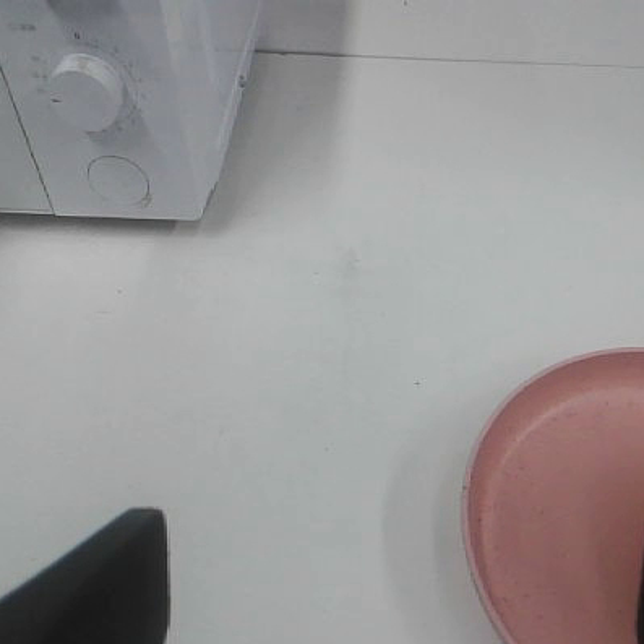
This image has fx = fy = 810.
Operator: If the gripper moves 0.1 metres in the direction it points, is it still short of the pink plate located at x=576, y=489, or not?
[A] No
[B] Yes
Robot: B
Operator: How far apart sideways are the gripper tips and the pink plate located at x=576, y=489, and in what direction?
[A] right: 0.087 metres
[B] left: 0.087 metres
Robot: A
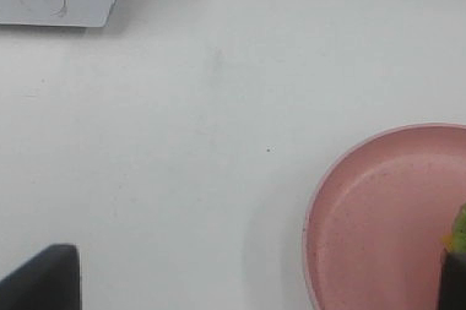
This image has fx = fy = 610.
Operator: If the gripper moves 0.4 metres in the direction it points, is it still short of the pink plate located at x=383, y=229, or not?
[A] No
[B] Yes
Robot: A
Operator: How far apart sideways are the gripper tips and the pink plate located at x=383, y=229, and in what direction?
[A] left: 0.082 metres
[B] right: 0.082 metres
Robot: B
